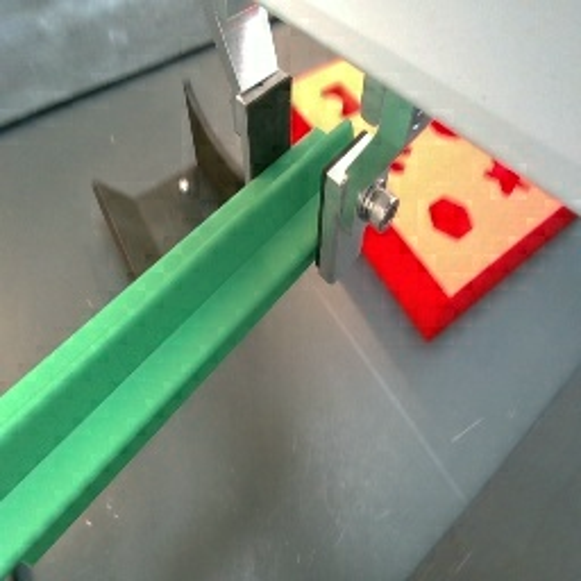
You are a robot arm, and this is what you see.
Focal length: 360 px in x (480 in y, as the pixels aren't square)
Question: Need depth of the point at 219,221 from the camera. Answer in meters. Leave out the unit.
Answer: 0.121

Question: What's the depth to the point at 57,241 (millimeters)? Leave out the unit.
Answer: 331

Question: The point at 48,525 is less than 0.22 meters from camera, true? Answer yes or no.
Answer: Yes

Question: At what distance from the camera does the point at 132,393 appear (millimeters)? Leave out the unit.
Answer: 105

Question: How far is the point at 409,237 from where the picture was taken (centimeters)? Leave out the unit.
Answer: 26.9

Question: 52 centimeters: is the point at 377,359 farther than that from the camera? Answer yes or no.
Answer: No

